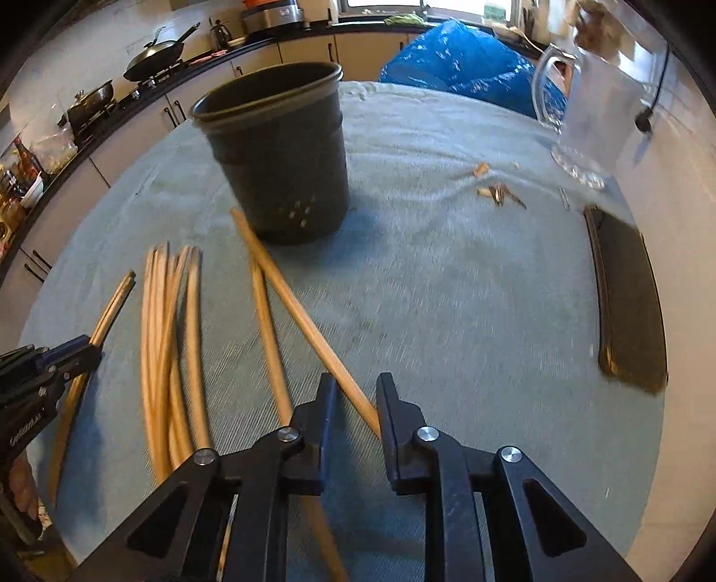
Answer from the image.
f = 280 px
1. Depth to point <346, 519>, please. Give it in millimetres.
98 millimetres or so.
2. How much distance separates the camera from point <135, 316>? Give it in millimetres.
I'd estimate 159 millimetres.
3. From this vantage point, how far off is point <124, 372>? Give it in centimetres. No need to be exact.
It's 14 centimetres away.
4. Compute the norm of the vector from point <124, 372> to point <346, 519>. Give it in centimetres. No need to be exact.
The distance is about 17 centimetres.
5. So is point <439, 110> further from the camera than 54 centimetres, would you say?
Nope.
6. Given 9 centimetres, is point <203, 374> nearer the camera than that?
Nope.
